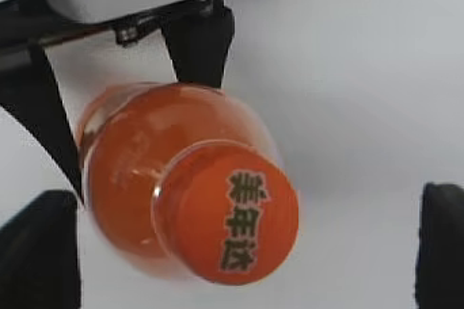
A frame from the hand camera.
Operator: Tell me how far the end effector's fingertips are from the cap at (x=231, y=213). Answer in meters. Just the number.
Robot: 0.022
